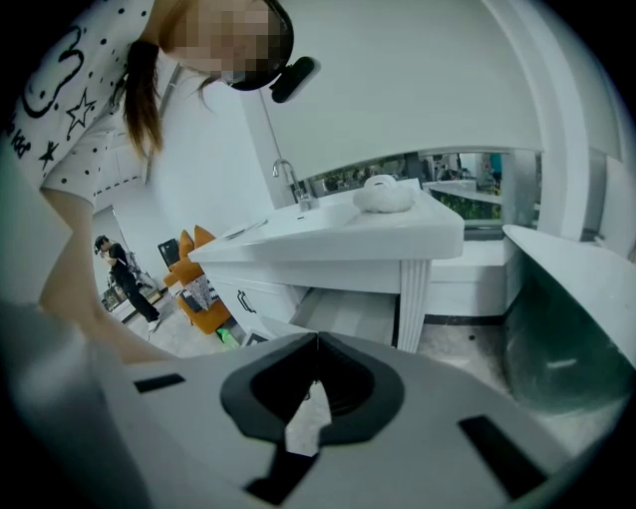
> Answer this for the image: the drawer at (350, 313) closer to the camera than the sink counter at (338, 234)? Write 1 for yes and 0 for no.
0
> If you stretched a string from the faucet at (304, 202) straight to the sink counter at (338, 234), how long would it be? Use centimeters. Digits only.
54.7
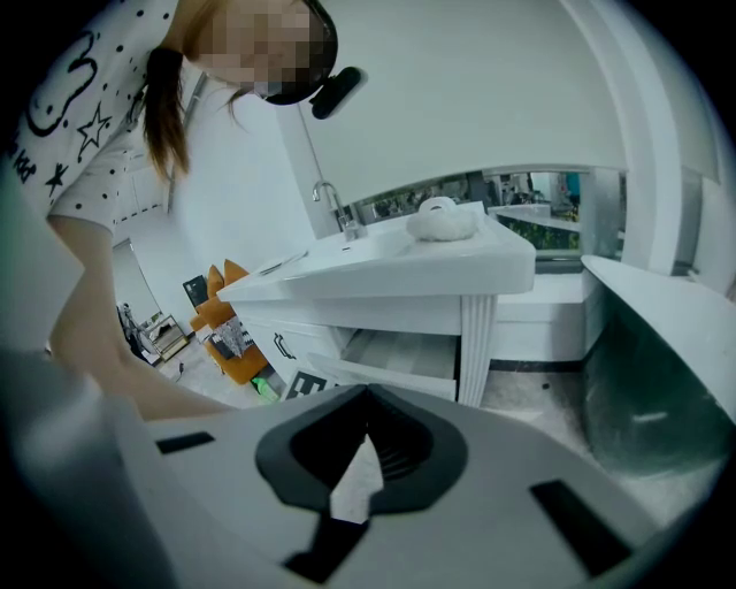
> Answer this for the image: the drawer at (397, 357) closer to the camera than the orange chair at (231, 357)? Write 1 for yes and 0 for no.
1
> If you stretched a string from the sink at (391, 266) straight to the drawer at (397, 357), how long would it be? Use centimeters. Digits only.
28.0
